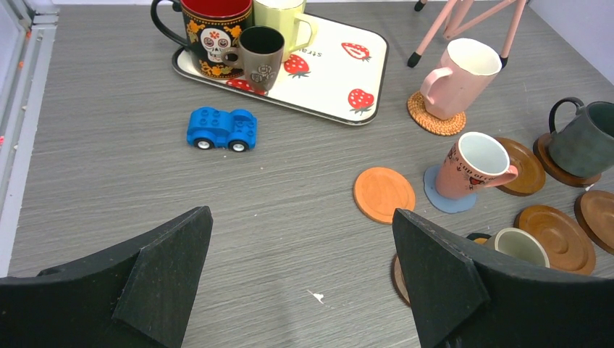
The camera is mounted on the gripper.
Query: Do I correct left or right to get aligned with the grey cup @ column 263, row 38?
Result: left
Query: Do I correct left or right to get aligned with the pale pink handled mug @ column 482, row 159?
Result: right
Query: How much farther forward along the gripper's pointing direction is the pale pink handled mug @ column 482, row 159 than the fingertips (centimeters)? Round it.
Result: around 20 centimeters
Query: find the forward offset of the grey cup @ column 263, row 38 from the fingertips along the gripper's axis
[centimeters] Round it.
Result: around 39 centimeters
